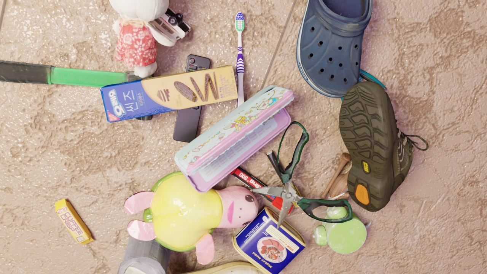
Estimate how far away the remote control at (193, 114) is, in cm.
60.6
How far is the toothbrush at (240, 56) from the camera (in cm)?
60.1
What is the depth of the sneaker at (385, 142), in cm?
59.4
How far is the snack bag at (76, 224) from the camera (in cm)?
64.6
